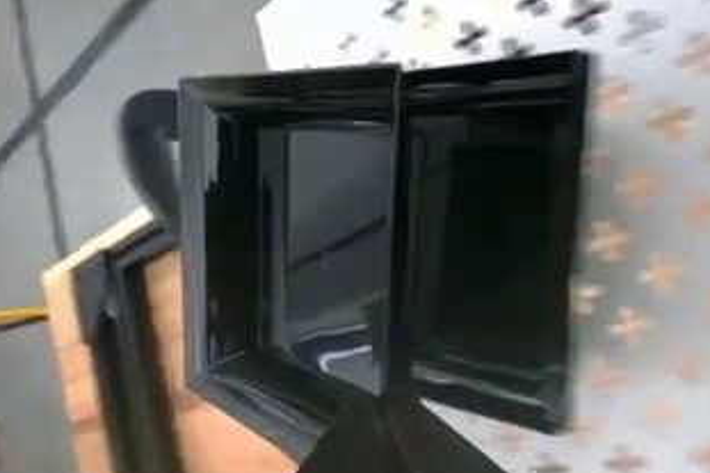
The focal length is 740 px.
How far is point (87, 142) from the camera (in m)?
2.406
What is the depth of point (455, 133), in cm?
12.5
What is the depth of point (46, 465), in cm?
292.9
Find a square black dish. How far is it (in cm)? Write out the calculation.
Position in the image: (380, 179)
Edges: (183, 268), (571, 243)
Size in pixels = √((571 - 183)² + (268 - 243)²) = 389 px
Actual size ≈ 7.3 cm
Distance = focal length · actual size / size in pixels = 740 · 7.3 / 389 = 13.9 cm
